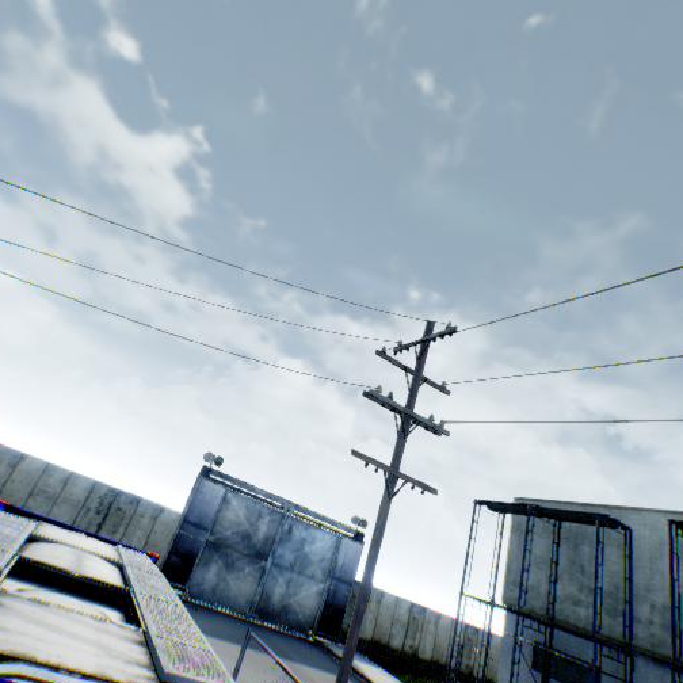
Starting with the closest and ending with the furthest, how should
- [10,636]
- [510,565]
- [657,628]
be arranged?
[10,636] < [657,628] < [510,565]

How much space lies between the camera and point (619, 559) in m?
19.2

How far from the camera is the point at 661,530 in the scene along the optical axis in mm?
18429

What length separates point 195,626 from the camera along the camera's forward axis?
4.67 m

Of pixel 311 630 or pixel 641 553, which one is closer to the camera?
pixel 641 553

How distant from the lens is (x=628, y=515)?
19657 millimetres

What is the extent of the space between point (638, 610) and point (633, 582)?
0.96 m

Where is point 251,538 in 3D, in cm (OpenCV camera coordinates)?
(-537, 1130, 2525)

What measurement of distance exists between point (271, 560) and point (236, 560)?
213cm

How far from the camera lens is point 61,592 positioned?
15.1 ft

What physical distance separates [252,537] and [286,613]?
4642 mm

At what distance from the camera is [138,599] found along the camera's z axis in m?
4.80

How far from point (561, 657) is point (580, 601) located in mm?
2468

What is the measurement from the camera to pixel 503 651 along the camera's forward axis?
70.4 ft

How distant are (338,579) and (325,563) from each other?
3.99ft

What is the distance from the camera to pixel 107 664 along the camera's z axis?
2936mm

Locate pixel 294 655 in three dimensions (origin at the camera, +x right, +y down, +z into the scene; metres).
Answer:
(-2.28, 14.22, 20.32)

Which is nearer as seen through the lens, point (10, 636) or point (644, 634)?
point (10, 636)

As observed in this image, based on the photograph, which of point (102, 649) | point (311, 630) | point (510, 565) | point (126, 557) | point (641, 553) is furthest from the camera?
point (311, 630)

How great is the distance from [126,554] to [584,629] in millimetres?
19585

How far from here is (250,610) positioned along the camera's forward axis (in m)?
24.4

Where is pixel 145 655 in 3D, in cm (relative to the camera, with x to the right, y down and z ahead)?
(-154, 242, 337)

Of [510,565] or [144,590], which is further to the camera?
[510,565]
